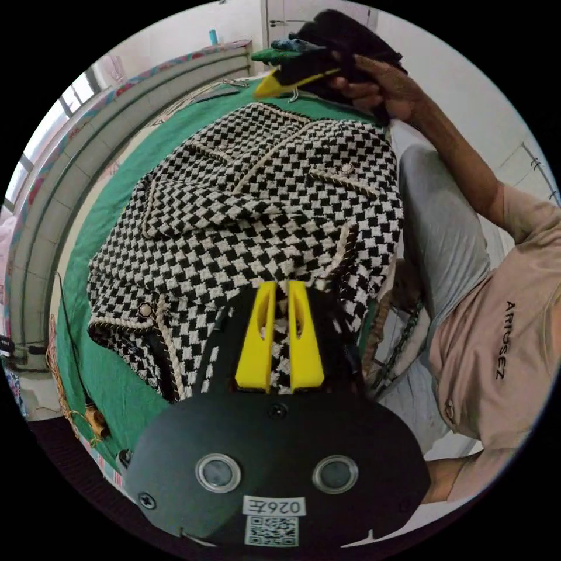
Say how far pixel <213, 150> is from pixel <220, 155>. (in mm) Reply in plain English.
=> The distance of pixel <213, 150> from pixel <220, 155> is about 30 mm.
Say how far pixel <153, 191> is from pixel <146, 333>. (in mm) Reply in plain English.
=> The distance of pixel <153, 191> from pixel <146, 333> is about 243 mm.
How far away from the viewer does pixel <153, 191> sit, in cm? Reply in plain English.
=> From the viewpoint of this photo, pixel <153, 191> is 21.1 cm away.
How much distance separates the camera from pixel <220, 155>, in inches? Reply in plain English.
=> The camera is separated from pixel <220, 155> by 9.0 in.
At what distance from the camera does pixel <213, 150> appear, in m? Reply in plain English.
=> Measured from the camera, pixel <213, 150> is 0.233 m away.
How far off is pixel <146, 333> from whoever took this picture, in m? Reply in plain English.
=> Pixel <146, 333> has a depth from the camera of 0.175 m.
